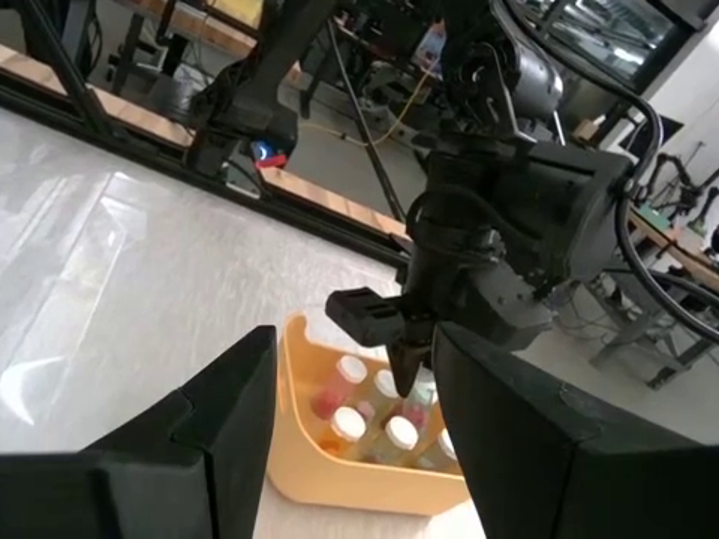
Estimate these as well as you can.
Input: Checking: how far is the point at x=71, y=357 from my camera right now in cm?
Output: I'd estimate 35.3 cm.
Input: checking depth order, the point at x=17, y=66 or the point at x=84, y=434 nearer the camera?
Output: The point at x=84, y=434 is nearer.
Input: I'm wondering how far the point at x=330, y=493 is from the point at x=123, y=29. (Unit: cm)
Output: Straight line: 286.1 cm.
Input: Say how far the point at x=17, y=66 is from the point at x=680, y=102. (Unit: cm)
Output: About 555.5 cm, straight-line.
